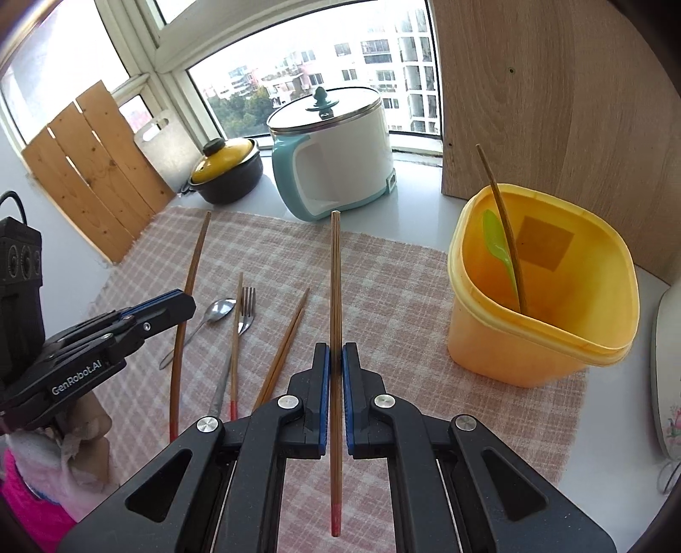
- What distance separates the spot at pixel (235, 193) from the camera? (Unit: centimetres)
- About 47.6 centimetres from the camera.
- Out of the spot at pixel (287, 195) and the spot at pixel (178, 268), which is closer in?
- The spot at pixel (287, 195).
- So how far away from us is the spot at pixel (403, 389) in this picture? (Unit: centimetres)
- That's 23.1 centimetres.
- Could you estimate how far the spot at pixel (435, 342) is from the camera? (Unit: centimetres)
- The camera is 24.8 centimetres from the spot at pixel (435, 342).
